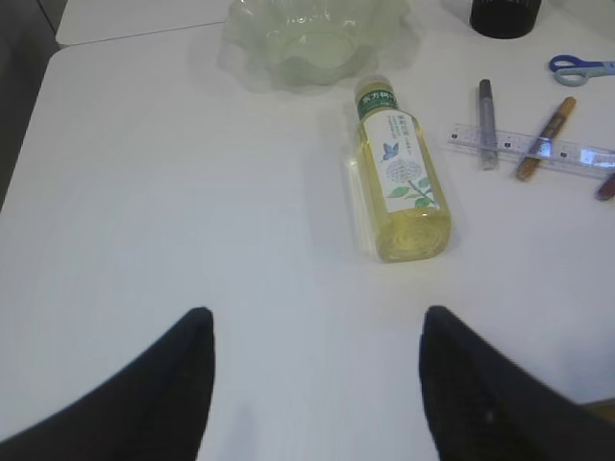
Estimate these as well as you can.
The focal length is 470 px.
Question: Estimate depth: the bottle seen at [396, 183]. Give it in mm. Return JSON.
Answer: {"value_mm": 386}

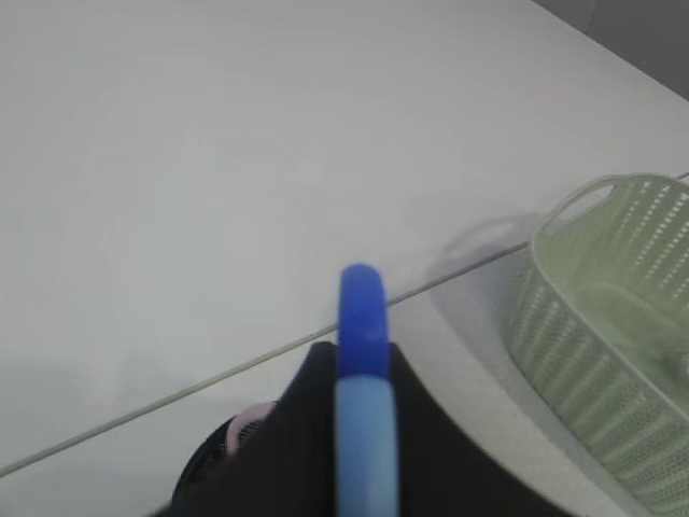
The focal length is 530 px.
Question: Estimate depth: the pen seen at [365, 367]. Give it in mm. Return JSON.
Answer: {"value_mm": 87}

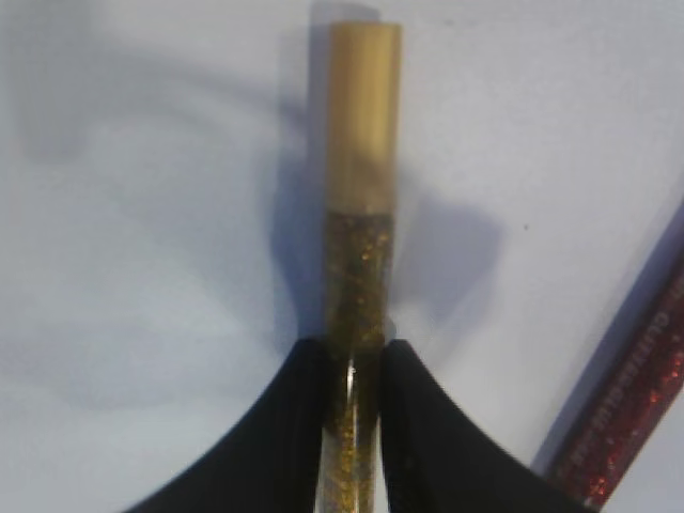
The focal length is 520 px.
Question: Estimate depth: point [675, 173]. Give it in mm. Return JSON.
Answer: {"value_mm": 112}

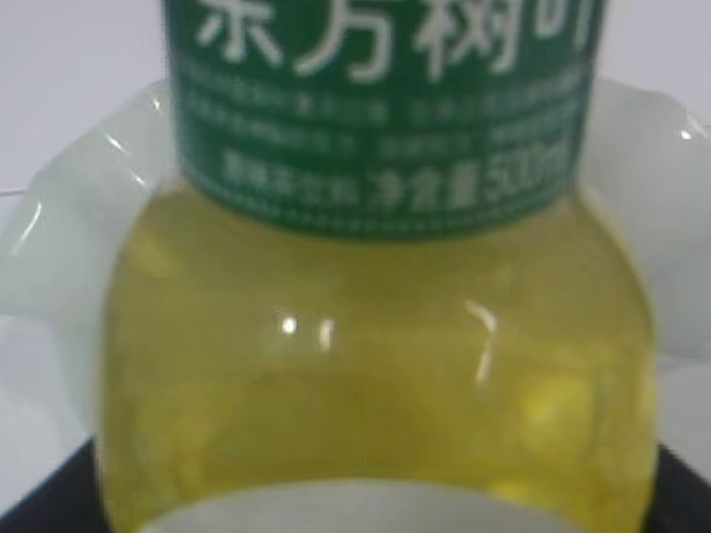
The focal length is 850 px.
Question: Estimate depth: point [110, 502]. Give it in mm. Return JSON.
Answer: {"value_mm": 90}

